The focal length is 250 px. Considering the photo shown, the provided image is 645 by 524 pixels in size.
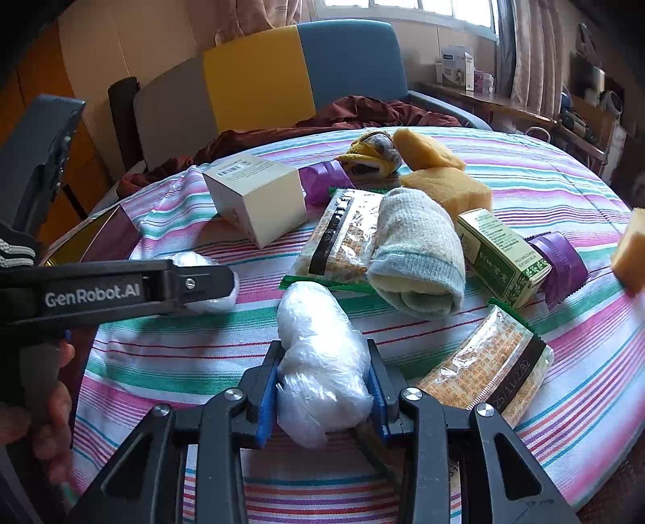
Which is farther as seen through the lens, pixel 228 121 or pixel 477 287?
pixel 228 121

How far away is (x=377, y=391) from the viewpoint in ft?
0.260

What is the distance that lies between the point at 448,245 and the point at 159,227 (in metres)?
0.316

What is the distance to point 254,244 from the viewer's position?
0.198m

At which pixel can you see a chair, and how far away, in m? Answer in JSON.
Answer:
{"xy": [262, 80], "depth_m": 0.651}

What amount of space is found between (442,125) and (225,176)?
561 mm

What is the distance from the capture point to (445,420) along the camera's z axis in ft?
0.216

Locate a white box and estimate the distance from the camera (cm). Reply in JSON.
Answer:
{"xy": [258, 198], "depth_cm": 16.6}

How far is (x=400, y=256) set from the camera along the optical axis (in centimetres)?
11.0

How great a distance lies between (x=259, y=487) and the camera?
0.273ft

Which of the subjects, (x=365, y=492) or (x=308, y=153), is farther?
(x=308, y=153)

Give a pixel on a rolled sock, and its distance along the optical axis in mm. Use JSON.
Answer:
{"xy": [415, 254], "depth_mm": 109}

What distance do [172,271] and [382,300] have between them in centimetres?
11.7

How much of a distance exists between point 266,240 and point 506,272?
0.174 metres

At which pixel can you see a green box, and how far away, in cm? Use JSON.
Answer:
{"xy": [500, 254], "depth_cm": 12.1}

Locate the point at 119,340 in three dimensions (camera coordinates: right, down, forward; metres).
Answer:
(-0.163, 0.047, 0.147)

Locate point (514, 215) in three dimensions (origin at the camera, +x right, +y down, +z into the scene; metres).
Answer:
(0.193, -0.067, 0.186)

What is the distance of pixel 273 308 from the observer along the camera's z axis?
15.4 centimetres

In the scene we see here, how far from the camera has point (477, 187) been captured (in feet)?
0.534

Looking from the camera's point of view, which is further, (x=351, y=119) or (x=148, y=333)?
(x=351, y=119)

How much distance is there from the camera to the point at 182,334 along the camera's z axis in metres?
0.146
